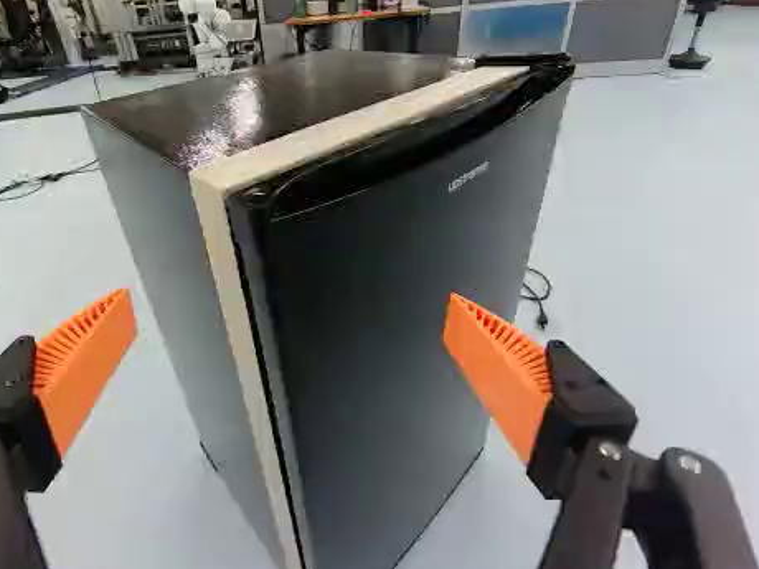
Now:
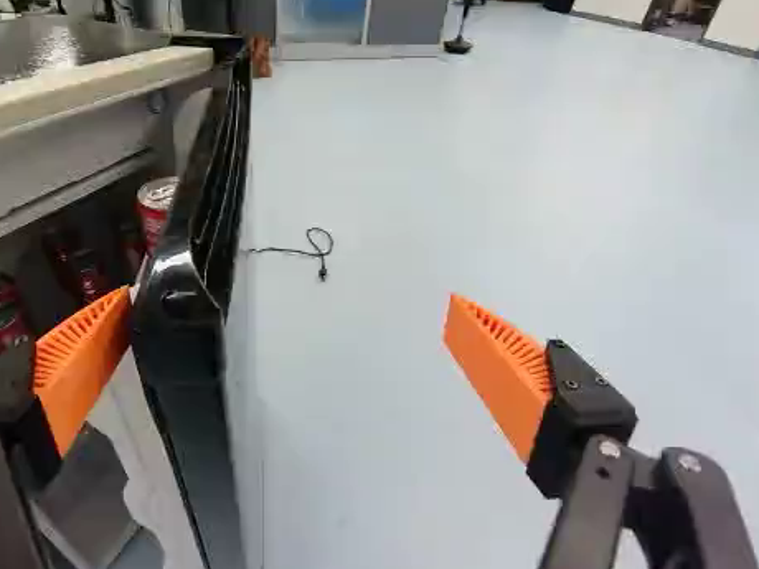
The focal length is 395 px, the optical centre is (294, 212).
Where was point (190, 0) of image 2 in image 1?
[372, 33]
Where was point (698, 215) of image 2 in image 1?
out of view
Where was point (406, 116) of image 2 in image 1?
[627, 144]
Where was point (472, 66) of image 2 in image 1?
[707, 84]
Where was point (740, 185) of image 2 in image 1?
out of view
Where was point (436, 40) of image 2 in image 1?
[659, 54]
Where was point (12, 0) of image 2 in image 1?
[226, 47]
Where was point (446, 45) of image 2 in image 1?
[671, 60]
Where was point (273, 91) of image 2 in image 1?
hidden
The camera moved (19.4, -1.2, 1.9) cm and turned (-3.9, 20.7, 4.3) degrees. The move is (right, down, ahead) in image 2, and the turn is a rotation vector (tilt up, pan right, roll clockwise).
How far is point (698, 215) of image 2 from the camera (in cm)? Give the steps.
In image 1: out of view, so can't triangulate
Estimated depth ≈ 176.7 cm
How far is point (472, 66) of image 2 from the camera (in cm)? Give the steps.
In image 1: (707, 84)
Lens distortion: too large to triangulate
Estimated depth ≈ 388.2 cm
